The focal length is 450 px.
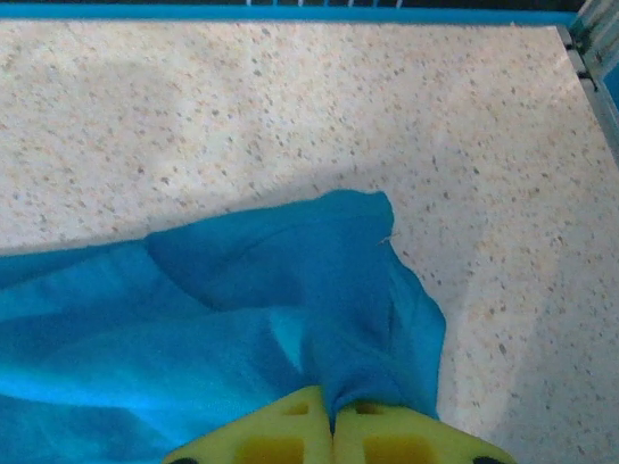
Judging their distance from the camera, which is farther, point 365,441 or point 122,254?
point 122,254

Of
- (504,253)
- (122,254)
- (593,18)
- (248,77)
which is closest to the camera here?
(122,254)

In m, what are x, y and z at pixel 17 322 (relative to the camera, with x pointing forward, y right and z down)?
(0.194, -0.125, 0.039)

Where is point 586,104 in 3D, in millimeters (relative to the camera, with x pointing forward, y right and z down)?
(296, 189, -87)

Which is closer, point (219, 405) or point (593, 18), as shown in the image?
point (219, 405)

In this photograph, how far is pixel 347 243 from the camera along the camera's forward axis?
0.21 meters

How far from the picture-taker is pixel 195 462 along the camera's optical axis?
0.06 meters

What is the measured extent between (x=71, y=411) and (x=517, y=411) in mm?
200

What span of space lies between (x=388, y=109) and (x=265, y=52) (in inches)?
3.40

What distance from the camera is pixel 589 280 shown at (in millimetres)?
239

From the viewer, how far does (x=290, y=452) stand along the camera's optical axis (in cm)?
7.1

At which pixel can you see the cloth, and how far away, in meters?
[270, 308], 0.188 meters

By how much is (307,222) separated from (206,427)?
0.10 meters

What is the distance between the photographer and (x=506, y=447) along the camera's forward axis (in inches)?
7.79

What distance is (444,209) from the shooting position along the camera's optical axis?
9.82 inches

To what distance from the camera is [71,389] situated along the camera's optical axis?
0.583ft

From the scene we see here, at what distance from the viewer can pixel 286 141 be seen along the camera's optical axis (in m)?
0.26

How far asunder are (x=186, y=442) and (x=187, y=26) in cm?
24.5
